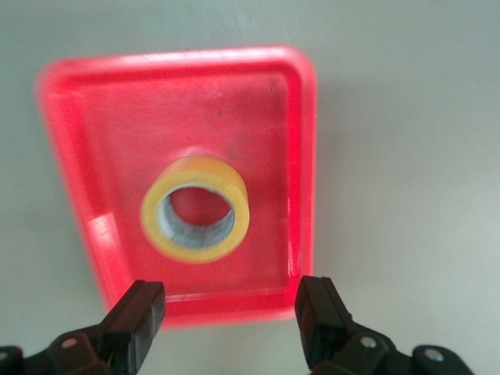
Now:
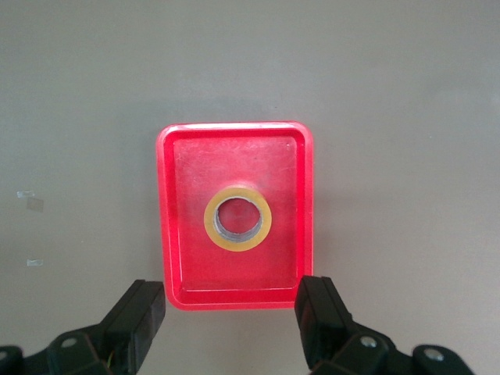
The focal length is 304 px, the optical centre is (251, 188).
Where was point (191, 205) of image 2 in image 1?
[126, 191]
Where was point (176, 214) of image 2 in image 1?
[104, 206]
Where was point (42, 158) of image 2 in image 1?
out of view
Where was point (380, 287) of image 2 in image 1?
[400, 281]
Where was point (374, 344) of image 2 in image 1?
on the gripper
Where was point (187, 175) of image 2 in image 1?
[111, 145]
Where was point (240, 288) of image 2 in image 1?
[212, 294]
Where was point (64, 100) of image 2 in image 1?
out of view
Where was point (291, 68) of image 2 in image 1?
out of view
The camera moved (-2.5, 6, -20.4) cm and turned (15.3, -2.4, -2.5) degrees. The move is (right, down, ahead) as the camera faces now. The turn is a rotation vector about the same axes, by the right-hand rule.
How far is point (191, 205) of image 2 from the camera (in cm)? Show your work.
Match in image 1: (126, 191)
Lens distortion: small
Corrected for the turn = (126, 191) rotated by (-15.3, 2.4, 2.5) degrees = (135, 268)
Disparity in y = 268 - 205 = 63 px
Pixels from centre = 268 - 188 = 80 px
Depth = (focal length * move down - pixels from centre * move ahead) / disparity = (304 * 6 - 80 * (-20.4)) / 63 = (1824 - (-1632)) / 63 = 3456 / 63 = 54.9 cm
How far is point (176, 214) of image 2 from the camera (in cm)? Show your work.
Match in image 1: (104, 206)
Lens distortion: small
Corrected for the turn = (104, 206) rotated by (-15.3, 2.4, 2.5) degrees = (110, 283)
Disparity in y = 283 - 214 = 69 px
Pixels from centre = 283 - 188 = 95 px
Depth = (focal length * move down - pixels from centre * move ahead) / disparity = (304 * 6 - 95 * (-20.4)) / 69 = (1824 - (-1938)) / 69 = 3762 / 69 = 54.5 cm
